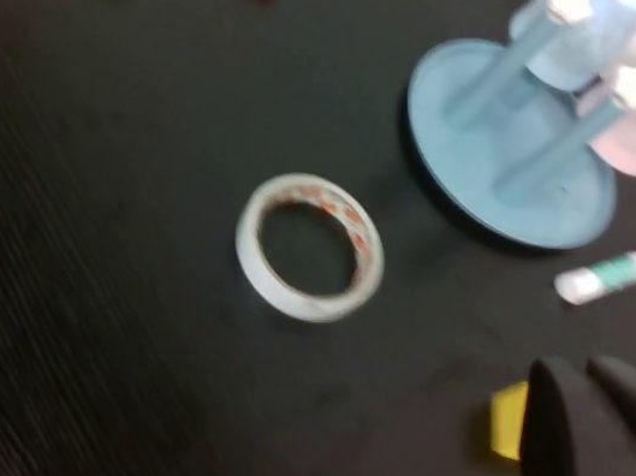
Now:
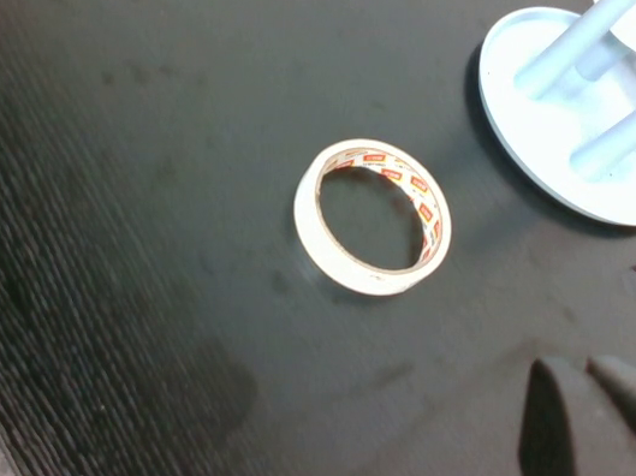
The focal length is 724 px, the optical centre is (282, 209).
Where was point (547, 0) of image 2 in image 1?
[476, 29]
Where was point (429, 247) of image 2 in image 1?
[362, 274]
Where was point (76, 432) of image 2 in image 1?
[39, 459]
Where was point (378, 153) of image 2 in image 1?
[312, 188]
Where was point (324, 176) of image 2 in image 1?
[264, 212]
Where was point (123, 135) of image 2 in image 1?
[79, 179]
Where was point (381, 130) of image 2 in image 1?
[318, 165]
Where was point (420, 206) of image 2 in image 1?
[353, 235]
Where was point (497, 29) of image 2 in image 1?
[425, 65]
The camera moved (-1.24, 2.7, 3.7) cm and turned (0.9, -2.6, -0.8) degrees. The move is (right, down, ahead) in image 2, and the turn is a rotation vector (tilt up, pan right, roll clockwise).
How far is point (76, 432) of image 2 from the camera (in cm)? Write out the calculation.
In image 1: (39, 459)
Lens distortion: small
Corrected for the turn = (39, 459) rotated by (-0.9, 2.6, 0.8) degrees = (70, 465)
Shift in y = 465 - 432 = 33 px
Pixels from centre = 465 - 209 = 256 px
Depth = (focal length * move down - pixels from centre * move ahead) / shift = (724 * 2.7 - 256 * 3.7) / 33 = (1954.8 - 947.2) / 33 = 1007.6 / 33 = 30.5 cm
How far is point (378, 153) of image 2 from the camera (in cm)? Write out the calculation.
In image 1: (312, 188)
Lens distortion: small
Corrected for the turn = (312, 188) rotated by (-0.9, 2.6, 0.8) degrees = (345, 200)
Shift in y = 200 - 153 = 47 px
Pixels from centre = 200 - 209 = -9 px
Depth = (focal length * move down - pixels from centre * move ahead) / shift = (724 * 2.7 - (-9) * 3.7) / 47 = (1954.8 - (-33.3)) / 47 = 1988.1 / 47 = 42.3 cm
